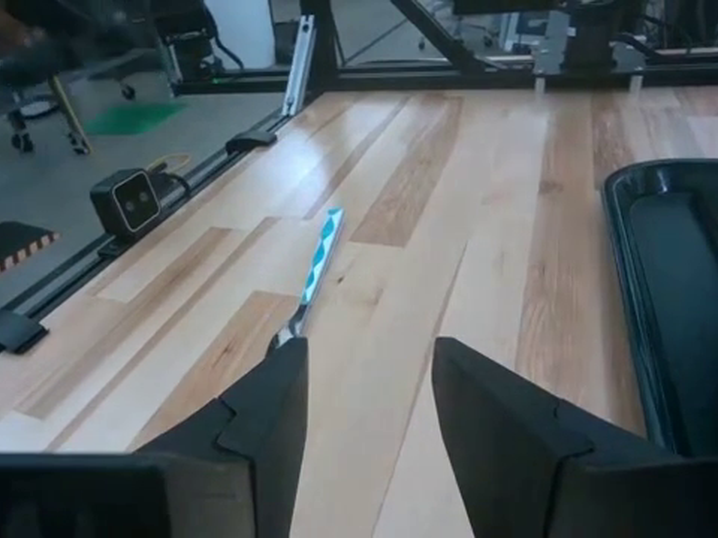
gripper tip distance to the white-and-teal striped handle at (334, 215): 0.30 m.
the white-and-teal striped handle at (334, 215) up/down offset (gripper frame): Down: 0.04 m.
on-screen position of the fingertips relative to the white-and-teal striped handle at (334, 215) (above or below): Below.
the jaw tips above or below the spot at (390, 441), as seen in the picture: Above.
